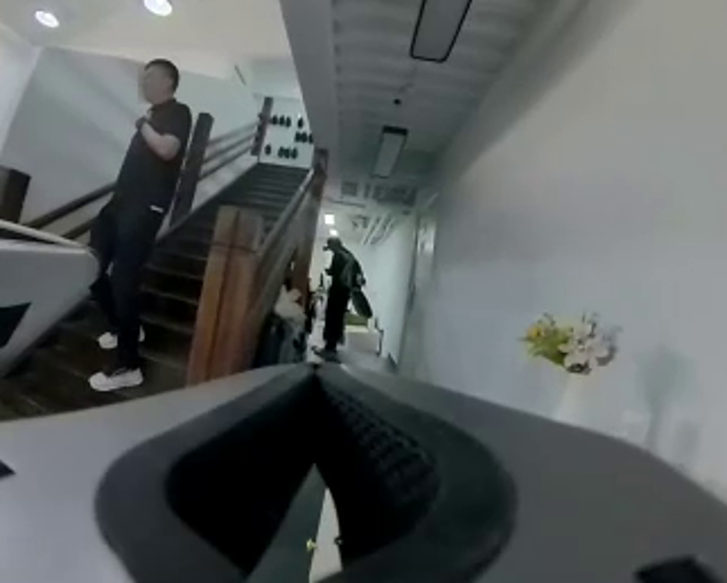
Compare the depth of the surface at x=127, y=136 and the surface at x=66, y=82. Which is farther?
The surface at x=127, y=136.
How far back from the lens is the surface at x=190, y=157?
3.20 meters.
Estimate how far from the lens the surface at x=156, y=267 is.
2.60 meters.
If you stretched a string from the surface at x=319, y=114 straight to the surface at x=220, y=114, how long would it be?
2.01 meters.
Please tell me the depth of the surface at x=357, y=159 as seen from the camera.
4.04 meters.
